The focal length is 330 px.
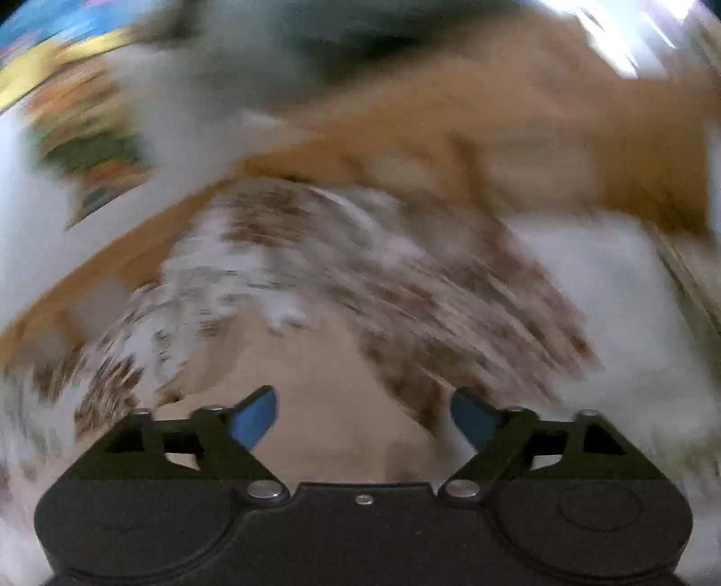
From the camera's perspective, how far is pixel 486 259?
8.19 inches

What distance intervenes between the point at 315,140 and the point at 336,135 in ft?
0.195

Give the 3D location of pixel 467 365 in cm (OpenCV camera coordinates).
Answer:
(6.2, 3.3, 19.0)

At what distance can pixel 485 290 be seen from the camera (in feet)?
0.652

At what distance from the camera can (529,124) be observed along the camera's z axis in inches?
10.24

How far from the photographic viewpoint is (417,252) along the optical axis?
0.251m

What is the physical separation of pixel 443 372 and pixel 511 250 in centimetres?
9.2

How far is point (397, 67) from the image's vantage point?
1.090 feet

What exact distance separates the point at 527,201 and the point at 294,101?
1.178ft

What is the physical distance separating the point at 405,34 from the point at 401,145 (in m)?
0.144

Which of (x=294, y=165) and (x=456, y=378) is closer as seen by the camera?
(x=456, y=378)

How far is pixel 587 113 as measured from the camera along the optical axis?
0.205m

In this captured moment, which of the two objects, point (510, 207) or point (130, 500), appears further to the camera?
point (510, 207)

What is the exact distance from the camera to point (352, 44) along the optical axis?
28.1 centimetres

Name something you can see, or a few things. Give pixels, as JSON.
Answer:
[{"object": "red-and-white bedspread", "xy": [361, 271]}]

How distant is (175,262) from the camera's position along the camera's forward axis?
0.522 m

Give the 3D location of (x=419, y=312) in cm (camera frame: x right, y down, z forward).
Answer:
(3.6, 0.1, 21.6)

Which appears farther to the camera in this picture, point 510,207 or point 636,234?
point 510,207
